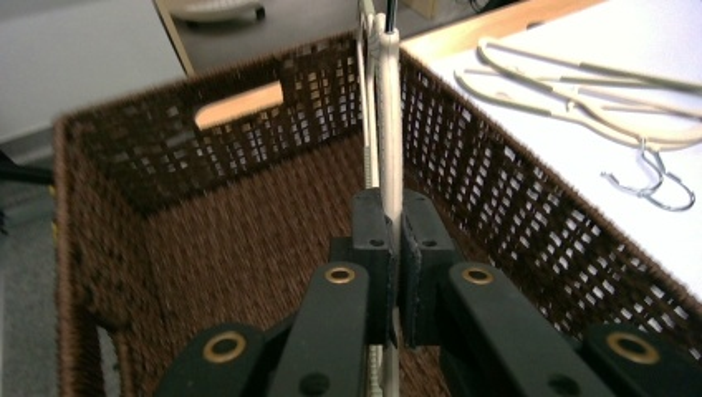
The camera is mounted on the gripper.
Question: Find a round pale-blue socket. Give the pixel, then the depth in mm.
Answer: Can't see any round pale-blue socket.

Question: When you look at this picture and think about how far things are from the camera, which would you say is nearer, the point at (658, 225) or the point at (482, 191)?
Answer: The point at (482, 191).

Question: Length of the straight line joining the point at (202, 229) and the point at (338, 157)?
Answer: 149 mm.

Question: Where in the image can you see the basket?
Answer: (230, 255)

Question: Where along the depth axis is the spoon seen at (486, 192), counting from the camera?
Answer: Not in this picture.

